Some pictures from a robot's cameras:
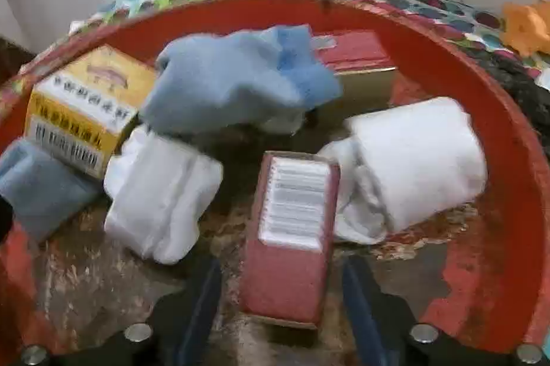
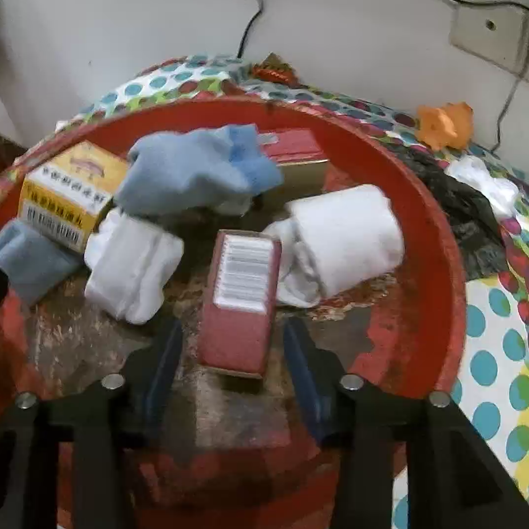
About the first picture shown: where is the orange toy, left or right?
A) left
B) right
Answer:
B
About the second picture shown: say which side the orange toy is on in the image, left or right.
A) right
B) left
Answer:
A
